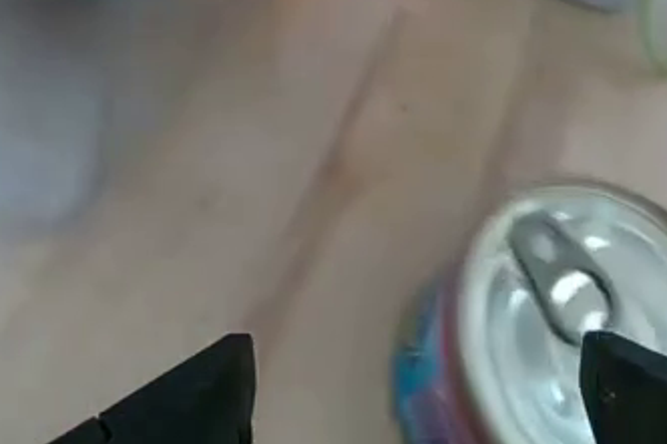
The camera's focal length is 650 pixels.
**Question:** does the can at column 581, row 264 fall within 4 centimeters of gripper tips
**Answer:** nope

